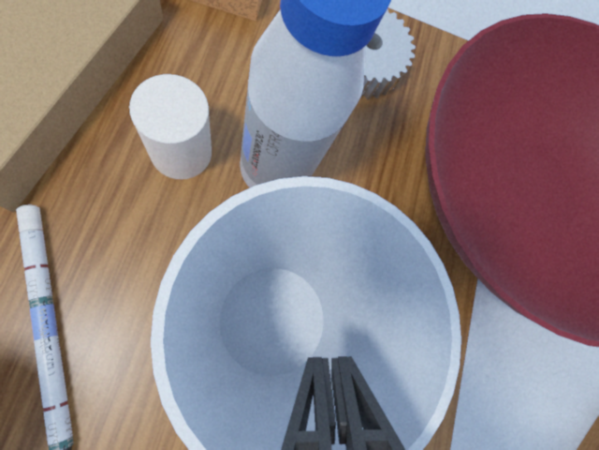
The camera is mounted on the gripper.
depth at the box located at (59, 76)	8in
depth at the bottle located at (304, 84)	5in
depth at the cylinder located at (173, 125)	7in
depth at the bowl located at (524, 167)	11in
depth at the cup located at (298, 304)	9in
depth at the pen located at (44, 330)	7in
